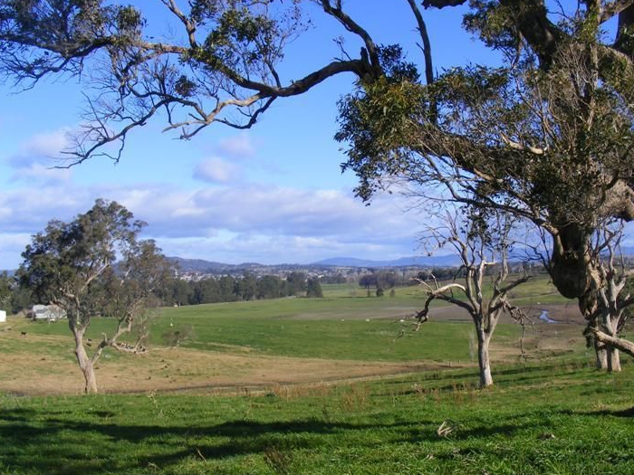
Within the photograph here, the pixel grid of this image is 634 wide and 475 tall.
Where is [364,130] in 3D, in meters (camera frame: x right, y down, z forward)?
(0.62, -1.40, 8.80)

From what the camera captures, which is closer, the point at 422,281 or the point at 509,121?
the point at 509,121

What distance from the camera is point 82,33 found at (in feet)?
33.5

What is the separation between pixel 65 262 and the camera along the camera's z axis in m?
29.7

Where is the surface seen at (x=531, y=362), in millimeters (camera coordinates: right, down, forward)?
(11866, 6923, 37457)

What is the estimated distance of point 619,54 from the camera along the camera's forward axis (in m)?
8.34

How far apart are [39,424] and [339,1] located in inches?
386

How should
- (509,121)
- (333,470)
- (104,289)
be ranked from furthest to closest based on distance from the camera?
1. (104,289)
2. (509,121)
3. (333,470)

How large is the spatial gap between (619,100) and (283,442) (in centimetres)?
619

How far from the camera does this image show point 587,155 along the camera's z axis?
7497 millimetres

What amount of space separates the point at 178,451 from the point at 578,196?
641 cm

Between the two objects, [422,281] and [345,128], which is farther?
[422,281]

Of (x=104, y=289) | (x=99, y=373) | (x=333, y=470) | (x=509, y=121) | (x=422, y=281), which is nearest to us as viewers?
(x=333, y=470)

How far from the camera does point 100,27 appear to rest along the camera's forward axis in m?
10.3

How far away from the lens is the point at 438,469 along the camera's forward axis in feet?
21.0

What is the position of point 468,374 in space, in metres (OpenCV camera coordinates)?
(6.97, 6.28, 31.03)

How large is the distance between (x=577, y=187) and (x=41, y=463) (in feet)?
25.7

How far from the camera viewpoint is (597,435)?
25.2ft

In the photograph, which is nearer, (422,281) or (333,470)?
(333,470)

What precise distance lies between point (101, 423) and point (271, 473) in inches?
299

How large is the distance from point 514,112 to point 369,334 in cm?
6854

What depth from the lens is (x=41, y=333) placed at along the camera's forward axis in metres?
65.8

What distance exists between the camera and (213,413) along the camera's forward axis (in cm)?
1419
